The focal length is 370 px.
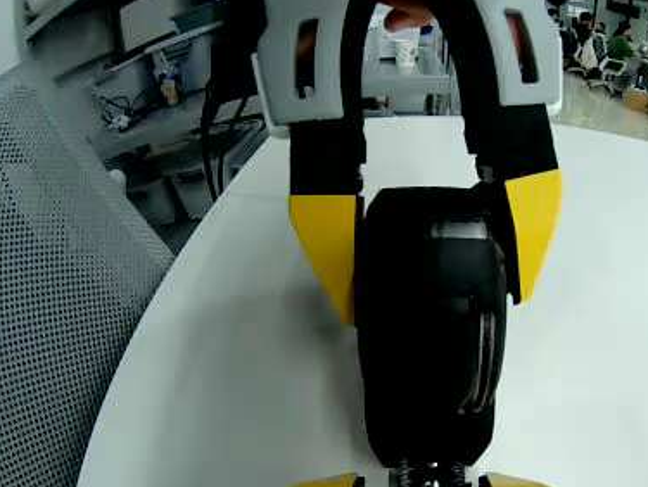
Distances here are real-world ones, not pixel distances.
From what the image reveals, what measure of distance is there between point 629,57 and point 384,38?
4043mm

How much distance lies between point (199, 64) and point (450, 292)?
52.11 inches

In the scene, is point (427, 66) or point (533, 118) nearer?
point (533, 118)

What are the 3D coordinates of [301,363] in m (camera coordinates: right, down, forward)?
(-0.012, 0.056, 0.168)

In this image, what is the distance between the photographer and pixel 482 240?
0.309ft

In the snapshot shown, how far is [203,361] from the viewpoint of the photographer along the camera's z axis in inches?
7.07

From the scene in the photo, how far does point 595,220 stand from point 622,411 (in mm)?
167

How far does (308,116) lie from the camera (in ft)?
0.350

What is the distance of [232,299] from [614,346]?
0.708 feet

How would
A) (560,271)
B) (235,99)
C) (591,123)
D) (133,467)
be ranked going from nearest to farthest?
(133,467) → (560,271) → (235,99) → (591,123)

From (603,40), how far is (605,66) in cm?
36.2

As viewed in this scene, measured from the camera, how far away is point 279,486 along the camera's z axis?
12.1cm

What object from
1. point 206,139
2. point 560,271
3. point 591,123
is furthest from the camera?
point 591,123

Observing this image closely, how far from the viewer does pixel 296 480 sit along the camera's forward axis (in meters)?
0.122

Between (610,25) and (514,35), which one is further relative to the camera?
(610,25)

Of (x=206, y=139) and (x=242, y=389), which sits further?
(x=206, y=139)

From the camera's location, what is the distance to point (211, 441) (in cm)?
14.1

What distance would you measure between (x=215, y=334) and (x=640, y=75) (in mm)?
4758

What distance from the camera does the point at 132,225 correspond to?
0.245 meters

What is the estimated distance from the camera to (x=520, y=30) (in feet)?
0.309

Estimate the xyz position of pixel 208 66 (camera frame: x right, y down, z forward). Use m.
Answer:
(-0.429, -0.619, 1.134)

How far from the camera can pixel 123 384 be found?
176 mm

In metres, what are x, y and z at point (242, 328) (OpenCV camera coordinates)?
(-0.045, 0.045, 0.194)
